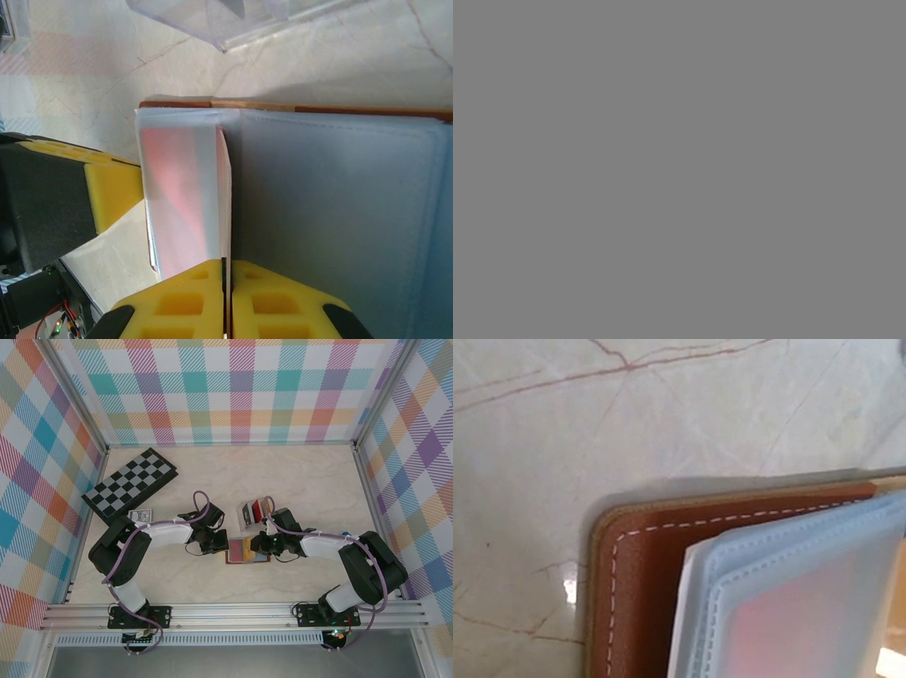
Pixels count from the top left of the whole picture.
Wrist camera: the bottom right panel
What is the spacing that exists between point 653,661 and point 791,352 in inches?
2.08

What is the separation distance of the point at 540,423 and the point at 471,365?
1.1 cm

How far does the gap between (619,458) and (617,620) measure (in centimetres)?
2.4

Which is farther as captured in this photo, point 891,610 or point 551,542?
point 891,610

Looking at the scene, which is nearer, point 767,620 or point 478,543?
point 478,543

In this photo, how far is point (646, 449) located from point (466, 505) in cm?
2.7

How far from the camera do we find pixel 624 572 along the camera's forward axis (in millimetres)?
78

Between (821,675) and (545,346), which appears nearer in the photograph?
(545,346)

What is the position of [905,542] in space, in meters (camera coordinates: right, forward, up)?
(0.042, 0.109, -0.007)

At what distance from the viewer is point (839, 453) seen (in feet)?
0.339

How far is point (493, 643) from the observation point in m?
0.072

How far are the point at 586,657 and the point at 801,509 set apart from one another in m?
0.044

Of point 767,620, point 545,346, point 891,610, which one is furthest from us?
point 891,610

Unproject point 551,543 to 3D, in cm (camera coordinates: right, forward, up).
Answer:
(-1.8, 7.3, -0.5)

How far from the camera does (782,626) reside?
0.304ft

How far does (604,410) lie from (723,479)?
0.025m

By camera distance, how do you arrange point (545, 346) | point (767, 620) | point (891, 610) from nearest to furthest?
point (545, 346)
point (767, 620)
point (891, 610)

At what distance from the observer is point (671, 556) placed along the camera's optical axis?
0.267 feet

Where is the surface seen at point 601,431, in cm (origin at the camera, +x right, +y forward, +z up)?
(-1.1, 7.2, 1.0)

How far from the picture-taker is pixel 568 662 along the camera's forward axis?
8.1cm

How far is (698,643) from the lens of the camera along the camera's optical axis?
7.9 centimetres

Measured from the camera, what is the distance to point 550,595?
7.6cm

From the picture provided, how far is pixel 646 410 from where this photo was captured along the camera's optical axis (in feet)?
0.249
